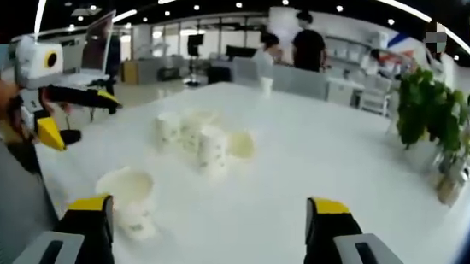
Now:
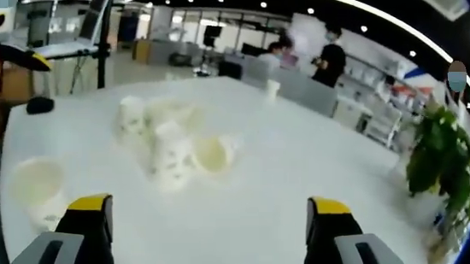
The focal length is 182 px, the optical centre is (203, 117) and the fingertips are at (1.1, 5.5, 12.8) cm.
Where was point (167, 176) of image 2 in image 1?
[216, 166]
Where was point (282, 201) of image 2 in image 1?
[303, 173]
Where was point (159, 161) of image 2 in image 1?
[208, 156]
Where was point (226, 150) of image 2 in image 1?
[252, 139]
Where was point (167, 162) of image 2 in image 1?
[214, 155]
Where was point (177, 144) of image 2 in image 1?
[221, 139]
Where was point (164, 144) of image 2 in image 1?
[211, 141]
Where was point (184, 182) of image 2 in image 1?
[226, 170]
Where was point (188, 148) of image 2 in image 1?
[227, 141]
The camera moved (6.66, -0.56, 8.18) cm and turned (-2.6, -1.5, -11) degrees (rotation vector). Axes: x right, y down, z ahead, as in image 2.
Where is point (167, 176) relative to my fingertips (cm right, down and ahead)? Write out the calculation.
Match in image 1: (216, 166)
Lens distortion: small
With the camera's turn undone = (216, 166) rotated by (2.6, 1.5, 11) degrees = (212, 159)
Disparity in x = 212 - 167 = 45 px
Pixels from centre = 212 - 203 = 9 px
Depth = (focal length * move right - pixels from centre * move ahead) / disparity = (182 * 6.66 - 9 * 8.18) / 45 = (1212.12 - 73.62) / 45 = 1138.5 / 45 = 25.3 cm
Right of the camera: about -5.2 cm
Down from the camera: about 8.7 cm
From the fingertips = (right, down, depth) - fingertips = (-5.2, 8.7, 25.3) - (1.1, 5.5, 12.8) = (-6.3, 3.2, 12.5) cm
Between the fingers? no
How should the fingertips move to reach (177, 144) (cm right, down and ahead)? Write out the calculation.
Match in image 1: (221, 139)
Lens distortion: small
With the camera's turn undone = (221, 139) rotated by (2.6, 1.5, 11) degrees = (222, 134)
Disparity in x = 222 - 177 = 45 px
Pixels from centre = 222 - 203 = 19 px
Depth = (focal length * move right - pixels from centre * move ahead) / disparity = (182 * 6.66 - 19 * 8.18) / 45 = (1212.12 - 155.42) / 45 = 1056.7 / 45 = 23.5 cm
Right of the camera: about -3.5 cm
Down from the camera: about 3.6 cm
From the fingertips = (right, down, depth) - fingertips = (-3.5, 3.6, 23.5) - (1.1, 5.5, 12.8) = (-4.6, -1.9, 10.7) cm
Between the fingers? no
